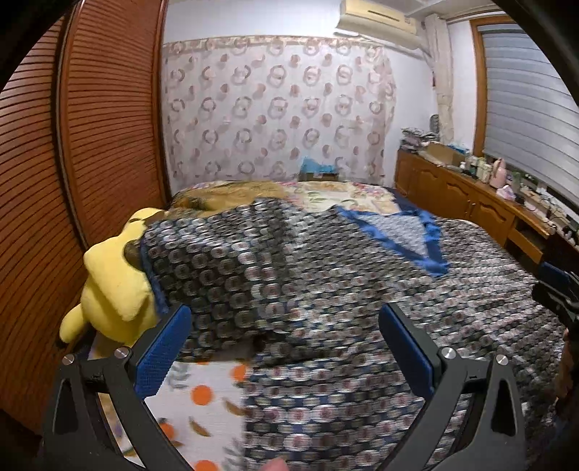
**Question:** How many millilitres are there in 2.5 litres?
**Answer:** There are 2,500 millilitres in 2.5 litres.

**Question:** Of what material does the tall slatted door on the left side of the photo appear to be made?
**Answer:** The tall slatted door appears to be made of wood.

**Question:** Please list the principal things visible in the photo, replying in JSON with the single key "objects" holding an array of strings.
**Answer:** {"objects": ["dark patterned fabric", "bed", "yellow soft item", "slatted door", "low cabinet", "curtain", "window blind", "air conditioner", "gripper fingers"]}

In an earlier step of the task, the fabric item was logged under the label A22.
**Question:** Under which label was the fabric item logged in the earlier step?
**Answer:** The fabric item was logged under the label A22.

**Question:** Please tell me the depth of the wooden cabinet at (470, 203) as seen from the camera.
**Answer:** roughly 115 cm

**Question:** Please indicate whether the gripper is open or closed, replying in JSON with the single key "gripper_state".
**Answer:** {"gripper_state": "open"}

